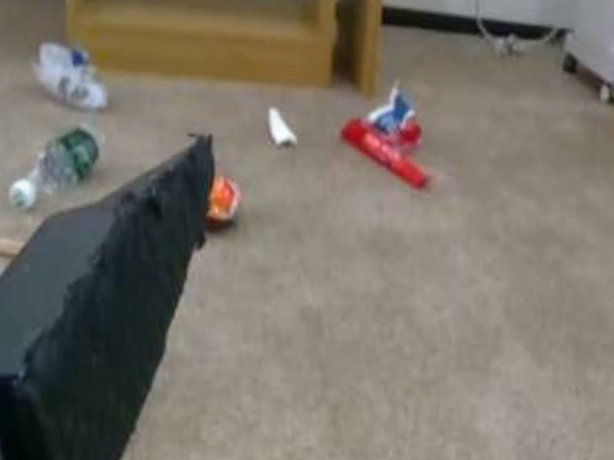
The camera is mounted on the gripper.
depth offset the point at <417, 253> relative to the point at <155, 216>: 902 mm.
estimated depth of the point at <497, 157>: 1339 mm.
the point at <178, 451> distance to camera: 675 mm.
